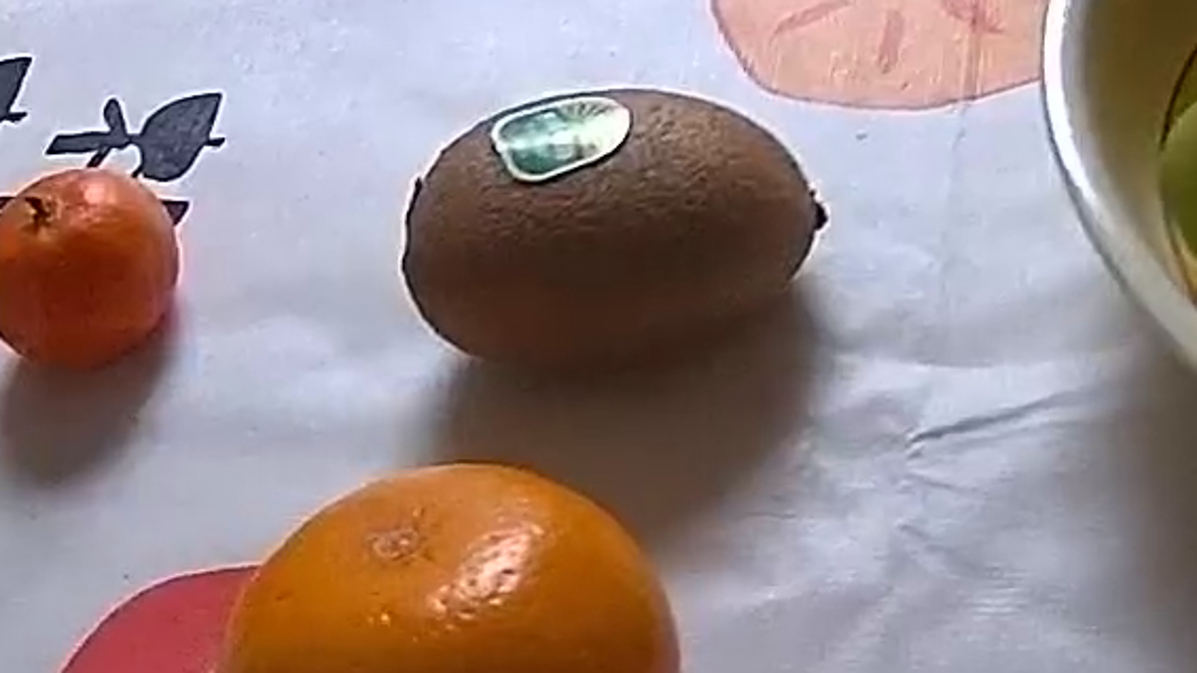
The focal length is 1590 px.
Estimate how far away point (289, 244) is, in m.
0.302
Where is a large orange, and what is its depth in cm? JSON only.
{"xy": [452, 669], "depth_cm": 17.8}
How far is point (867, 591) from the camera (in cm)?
22.1
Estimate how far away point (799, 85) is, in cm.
29.7
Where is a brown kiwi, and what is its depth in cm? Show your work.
Pixel: (594, 229)
Edges: (405, 244), (824, 212)
Apparent size = √((824 − 405)² + (244 − 212)²) = 420 px
Physical size ≈ 6.7 cm
Depth = focal length × physical size / apparent size = 1590 × 6.7 / 420 = 25.4 cm
